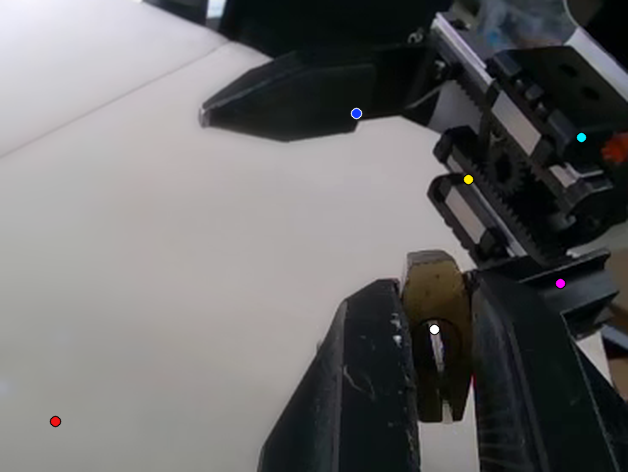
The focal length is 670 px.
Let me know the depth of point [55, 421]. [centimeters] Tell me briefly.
Around 25.0 cm.
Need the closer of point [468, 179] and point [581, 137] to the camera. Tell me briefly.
Point [581, 137] is nearer.
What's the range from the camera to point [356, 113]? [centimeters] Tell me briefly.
Point [356, 113] sits about 18.5 cm away.
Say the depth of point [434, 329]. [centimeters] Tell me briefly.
About 9.4 cm from the camera.
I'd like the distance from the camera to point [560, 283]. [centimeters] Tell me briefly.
Estimated at 18.1 cm.
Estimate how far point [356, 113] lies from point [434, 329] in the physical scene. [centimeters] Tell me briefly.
Straight line: 10.3 cm.
